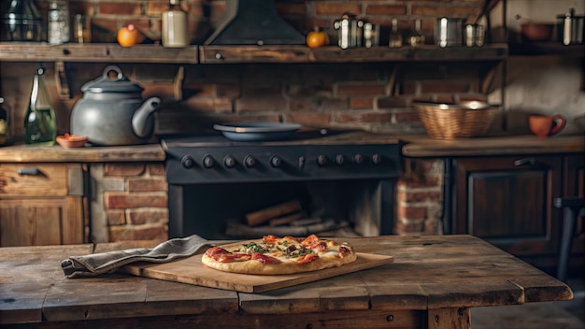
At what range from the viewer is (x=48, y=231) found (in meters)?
3.85

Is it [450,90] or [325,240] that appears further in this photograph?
[450,90]

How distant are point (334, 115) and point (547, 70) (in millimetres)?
1253

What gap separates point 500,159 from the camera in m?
4.14

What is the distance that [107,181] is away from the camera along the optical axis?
3.87m

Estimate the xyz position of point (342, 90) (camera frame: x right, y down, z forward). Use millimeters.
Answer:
(280, -417, 4637)

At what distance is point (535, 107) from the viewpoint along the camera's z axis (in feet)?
15.5

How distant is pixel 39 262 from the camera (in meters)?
2.26

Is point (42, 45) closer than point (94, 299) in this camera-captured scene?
No

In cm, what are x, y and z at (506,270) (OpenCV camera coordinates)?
(56, 28, 215)

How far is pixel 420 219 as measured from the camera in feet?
13.6

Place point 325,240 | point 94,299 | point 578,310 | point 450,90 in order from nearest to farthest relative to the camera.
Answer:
1. point 94,299
2. point 325,240
3. point 578,310
4. point 450,90

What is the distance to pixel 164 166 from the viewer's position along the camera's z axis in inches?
153

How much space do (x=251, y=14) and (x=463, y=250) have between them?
2299 millimetres

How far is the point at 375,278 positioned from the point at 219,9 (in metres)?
2.73

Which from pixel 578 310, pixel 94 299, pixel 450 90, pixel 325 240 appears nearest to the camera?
pixel 94 299

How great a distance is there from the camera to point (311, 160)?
13.1 feet

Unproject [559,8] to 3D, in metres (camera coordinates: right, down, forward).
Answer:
(1.50, -0.87, 4.64)

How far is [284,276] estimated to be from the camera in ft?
6.63

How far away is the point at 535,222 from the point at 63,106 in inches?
100

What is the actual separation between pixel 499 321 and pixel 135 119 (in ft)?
6.47

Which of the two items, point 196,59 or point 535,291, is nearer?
point 535,291

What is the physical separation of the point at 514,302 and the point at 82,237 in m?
2.43
